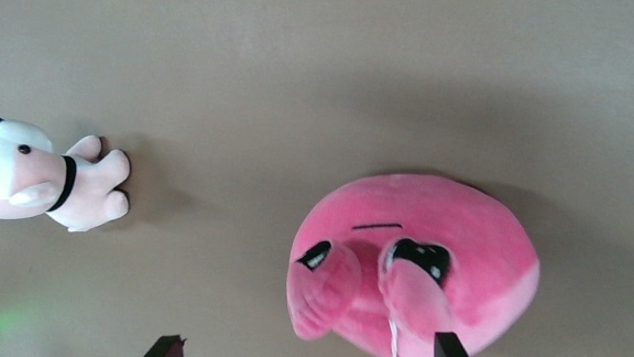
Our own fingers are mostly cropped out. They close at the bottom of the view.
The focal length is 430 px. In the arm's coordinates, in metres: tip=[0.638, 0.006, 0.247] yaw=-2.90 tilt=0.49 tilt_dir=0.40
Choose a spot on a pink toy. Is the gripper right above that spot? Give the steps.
Pink toy: pixel (30, 181)
Where the gripper would land: (406, 247)
Error right in the picture ≈ -0.422 m
Error up in the picture ≈ 0.012 m
Picture right, in the arm's axes = (cos(yaw), sin(yaw)) = (cos(-2.90), sin(-2.90)) = (-0.971, -0.239)
Picture up, in the arm's axes = (-sin(yaw), cos(yaw)) = (0.239, -0.971)
Move = error right × picture right + error up × picture up = -0.422 × (-0.971, -0.239) + 0.012 × (0.239, -0.971) = (0.413, 0.089) m
Target = tip + move = (0.638, 0.006) + (0.413, 0.089) = (1.051, 0.095) m
Distance to move = √(0.413² + 0.089²) = 0.422 m
Lined up (within 0.02 m)? 0.422 ≥ 0.02, so no
